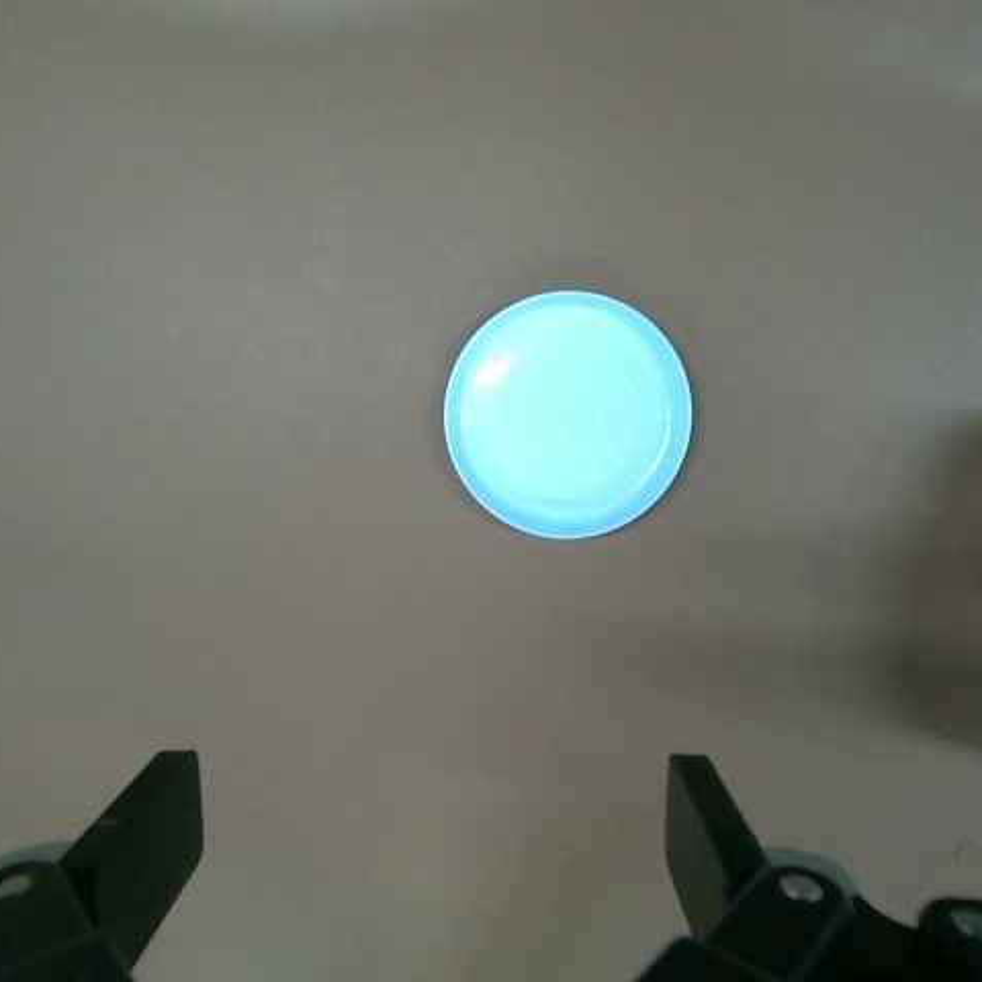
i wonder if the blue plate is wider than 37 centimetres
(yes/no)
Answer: No
